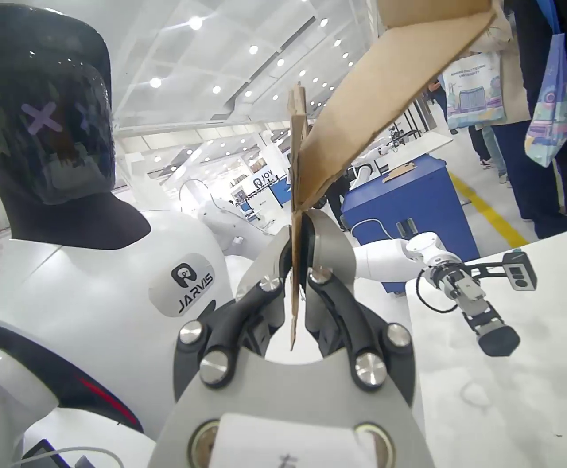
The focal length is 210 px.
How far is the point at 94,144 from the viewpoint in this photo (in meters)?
0.239

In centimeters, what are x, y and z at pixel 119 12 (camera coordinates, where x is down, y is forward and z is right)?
(-276.8, 245.8, -239.0)

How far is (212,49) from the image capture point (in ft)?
12.920

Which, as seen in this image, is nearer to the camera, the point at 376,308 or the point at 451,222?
the point at 451,222

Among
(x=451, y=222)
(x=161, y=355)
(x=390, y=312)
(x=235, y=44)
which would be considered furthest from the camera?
(x=235, y=44)

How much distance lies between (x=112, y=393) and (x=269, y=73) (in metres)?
6.546

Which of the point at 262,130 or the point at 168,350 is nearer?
the point at 168,350

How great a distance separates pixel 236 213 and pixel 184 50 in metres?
4.646

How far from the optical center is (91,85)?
0.217 m

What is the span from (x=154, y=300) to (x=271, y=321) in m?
0.237

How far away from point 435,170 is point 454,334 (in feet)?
3.030

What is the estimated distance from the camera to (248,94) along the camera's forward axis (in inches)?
219.94

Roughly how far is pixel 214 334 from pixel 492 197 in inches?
99.85

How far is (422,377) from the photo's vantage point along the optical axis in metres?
0.460

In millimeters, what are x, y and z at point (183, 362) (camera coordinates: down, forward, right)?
(43, 60, -34)

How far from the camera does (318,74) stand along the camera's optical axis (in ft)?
19.188

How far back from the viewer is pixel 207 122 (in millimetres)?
5305

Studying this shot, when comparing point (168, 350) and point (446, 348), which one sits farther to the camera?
point (446, 348)

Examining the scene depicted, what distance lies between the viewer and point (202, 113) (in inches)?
205.36

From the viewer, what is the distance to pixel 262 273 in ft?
0.310

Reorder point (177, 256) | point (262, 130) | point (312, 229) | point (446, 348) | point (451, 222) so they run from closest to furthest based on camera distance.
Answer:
point (312, 229) → point (177, 256) → point (446, 348) → point (451, 222) → point (262, 130)

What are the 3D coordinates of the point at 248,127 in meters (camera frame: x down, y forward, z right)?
(-2.752, 6.218, -1.368)

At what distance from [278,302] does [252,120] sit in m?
6.929
